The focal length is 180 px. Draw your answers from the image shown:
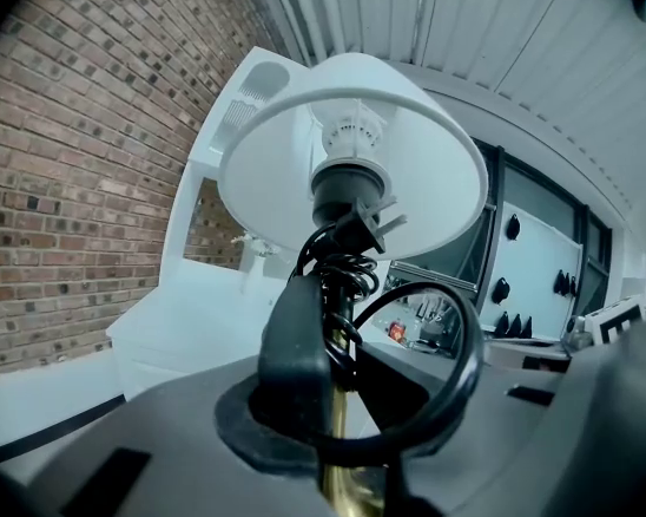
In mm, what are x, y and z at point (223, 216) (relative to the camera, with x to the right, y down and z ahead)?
(-666, -274, 1087)

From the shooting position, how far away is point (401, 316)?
157.1cm

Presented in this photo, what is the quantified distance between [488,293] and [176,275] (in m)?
2.20

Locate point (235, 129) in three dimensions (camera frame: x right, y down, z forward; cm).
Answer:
(-35.0, -50.1, 56.3)

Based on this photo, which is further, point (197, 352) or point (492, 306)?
point (492, 306)

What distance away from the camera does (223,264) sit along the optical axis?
122.4 cm

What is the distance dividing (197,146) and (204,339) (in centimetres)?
66.1

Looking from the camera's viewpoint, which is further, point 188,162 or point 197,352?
point 188,162

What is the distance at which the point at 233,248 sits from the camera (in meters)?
1.29

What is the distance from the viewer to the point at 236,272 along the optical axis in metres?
0.87

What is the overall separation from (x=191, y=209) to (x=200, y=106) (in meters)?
0.54

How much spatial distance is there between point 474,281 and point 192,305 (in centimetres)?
196.3

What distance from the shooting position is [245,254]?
1414 mm

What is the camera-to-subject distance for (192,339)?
0.41 metres

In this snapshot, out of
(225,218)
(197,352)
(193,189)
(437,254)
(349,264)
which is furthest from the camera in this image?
(437,254)

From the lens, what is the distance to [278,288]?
1.00 m

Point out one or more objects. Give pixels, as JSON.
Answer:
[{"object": "white shade", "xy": [423, 171]}, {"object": "black cord", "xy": [453, 384]}]

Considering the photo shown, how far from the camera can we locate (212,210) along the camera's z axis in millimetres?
990
